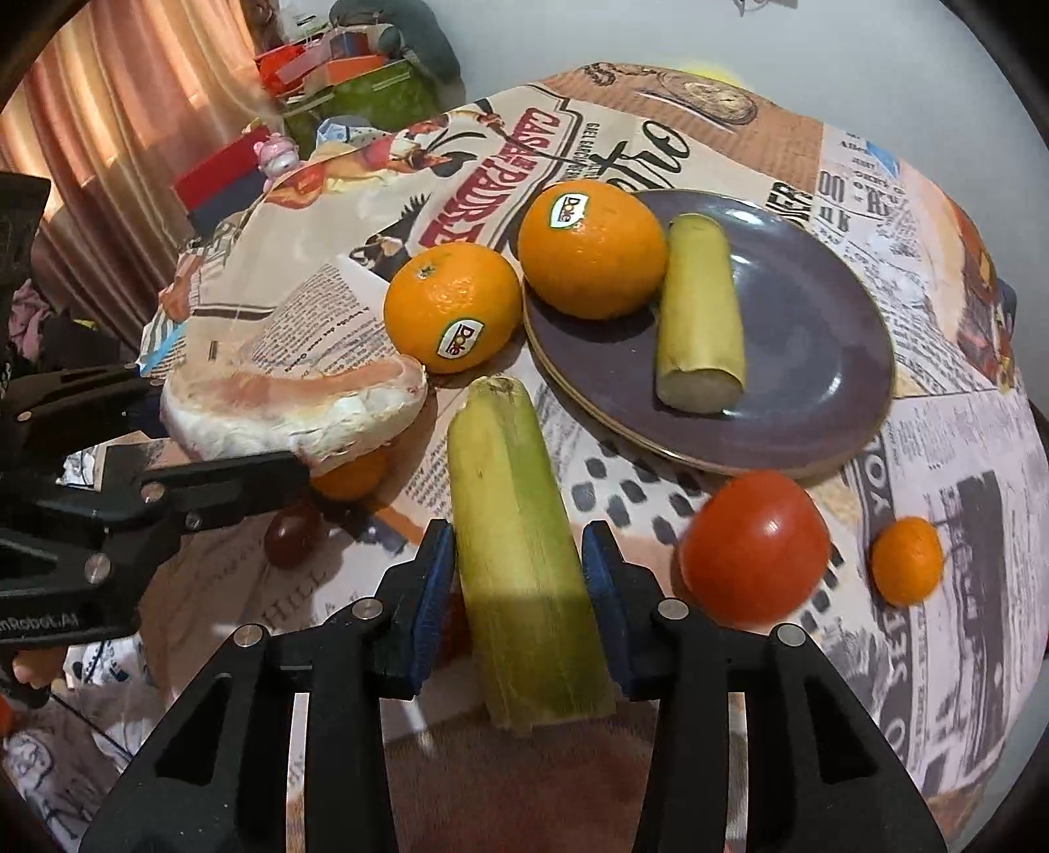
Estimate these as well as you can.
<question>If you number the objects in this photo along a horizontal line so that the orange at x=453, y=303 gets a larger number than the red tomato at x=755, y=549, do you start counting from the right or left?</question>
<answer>right</answer>
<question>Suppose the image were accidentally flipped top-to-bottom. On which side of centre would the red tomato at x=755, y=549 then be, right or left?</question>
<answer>right</answer>
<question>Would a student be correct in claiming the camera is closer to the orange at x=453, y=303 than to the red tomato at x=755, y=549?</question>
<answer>no</answer>
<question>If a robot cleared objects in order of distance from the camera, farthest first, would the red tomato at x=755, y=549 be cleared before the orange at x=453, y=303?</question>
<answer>no</answer>
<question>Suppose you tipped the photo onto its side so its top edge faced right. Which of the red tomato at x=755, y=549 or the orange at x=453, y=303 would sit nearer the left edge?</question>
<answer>the red tomato</answer>
